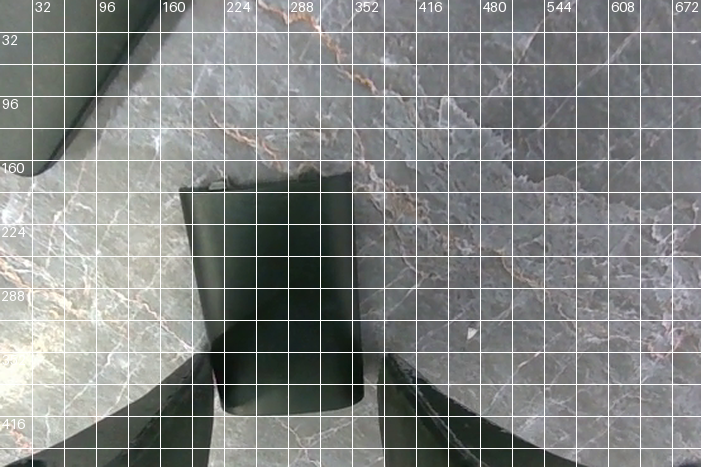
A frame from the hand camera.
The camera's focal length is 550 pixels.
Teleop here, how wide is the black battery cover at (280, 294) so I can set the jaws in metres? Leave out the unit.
0.038
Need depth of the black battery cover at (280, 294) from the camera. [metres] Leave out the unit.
0.130
